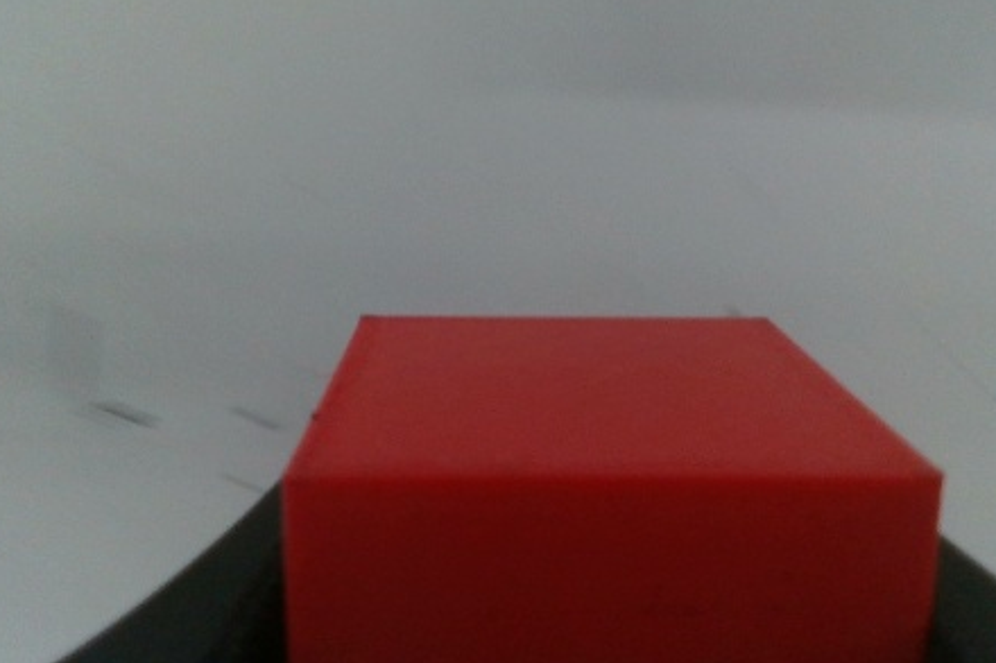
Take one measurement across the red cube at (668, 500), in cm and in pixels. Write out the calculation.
Physical span ≈ 6.1 cm
Endpoints: (284, 500), (938, 500)
Apparent span = 938 − 284 = 654 px
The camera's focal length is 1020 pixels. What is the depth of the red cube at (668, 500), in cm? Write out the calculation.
Depth = focal length × physical span / apparent span = 1020 × 6.1 / 654 = 9.5 cm
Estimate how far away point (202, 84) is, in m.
0.232
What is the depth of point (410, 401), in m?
0.108
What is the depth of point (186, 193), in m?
0.232
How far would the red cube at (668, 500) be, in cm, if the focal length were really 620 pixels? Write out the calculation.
Depth = focal length × physical span / apparent span = 620 × 6.1 / 654 = 5.8 cm
